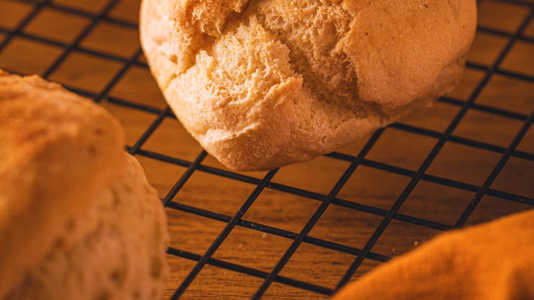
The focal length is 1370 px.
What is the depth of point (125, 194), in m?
0.302
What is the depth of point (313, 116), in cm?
33.4
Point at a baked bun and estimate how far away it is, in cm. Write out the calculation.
Pixel: (301, 27)
Endpoints: (145, 52), (474, 0)
Size in pixels = sqrt((474 - 145)**2 + (52 - 0)**2) = 333 px
Real size ~ 8.2 cm
Distance from the camera = focal length * real size / size in pixels = 1370 * 8.2 / 333 = 33.7 cm
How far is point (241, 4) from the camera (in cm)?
33.7
